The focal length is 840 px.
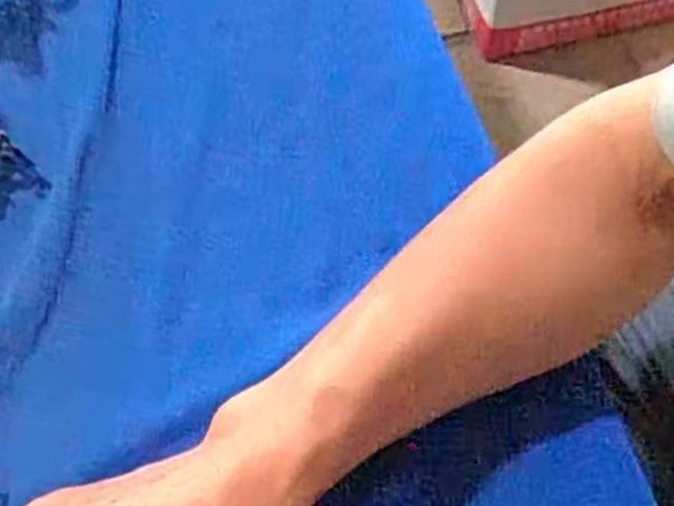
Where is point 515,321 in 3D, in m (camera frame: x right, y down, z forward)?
(0.076, 0.029, 0.353)

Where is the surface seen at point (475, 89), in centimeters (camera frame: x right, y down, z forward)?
(20.8, -24.3, 127.2)

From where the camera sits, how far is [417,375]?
0.34 m

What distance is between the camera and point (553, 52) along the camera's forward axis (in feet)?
4.29

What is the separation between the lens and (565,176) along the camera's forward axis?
0.36 meters

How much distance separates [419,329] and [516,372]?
0.179ft

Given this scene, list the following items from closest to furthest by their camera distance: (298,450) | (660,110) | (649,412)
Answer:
(298,450) → (660,110) → (649,412)

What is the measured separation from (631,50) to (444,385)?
1138 millimetres

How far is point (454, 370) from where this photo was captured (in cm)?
34.7

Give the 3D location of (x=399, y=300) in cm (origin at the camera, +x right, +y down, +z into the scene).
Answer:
(2.6, 2.0, 34.6)

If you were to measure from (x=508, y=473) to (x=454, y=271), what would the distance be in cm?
9.9

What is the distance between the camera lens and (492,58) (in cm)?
131.0

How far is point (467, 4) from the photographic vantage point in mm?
1295

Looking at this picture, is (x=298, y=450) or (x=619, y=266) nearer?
(x=298, y=450)

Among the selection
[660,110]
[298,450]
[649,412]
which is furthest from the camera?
[649,412]

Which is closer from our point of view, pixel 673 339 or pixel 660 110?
pixel 660 110

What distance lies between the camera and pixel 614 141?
35.9cm

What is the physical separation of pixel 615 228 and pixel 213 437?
0.623 feet

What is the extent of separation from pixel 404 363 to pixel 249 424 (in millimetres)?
66

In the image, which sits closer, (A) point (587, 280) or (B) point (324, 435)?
(B) point (324, 435)

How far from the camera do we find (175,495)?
0.29 m

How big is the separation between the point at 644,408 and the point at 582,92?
898 millimetres

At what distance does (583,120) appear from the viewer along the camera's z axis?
0.37 m
